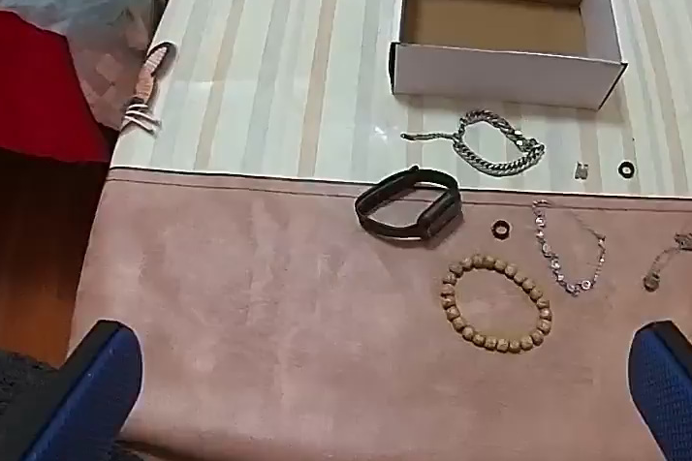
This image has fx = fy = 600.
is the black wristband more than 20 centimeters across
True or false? false
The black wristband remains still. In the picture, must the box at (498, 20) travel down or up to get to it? down
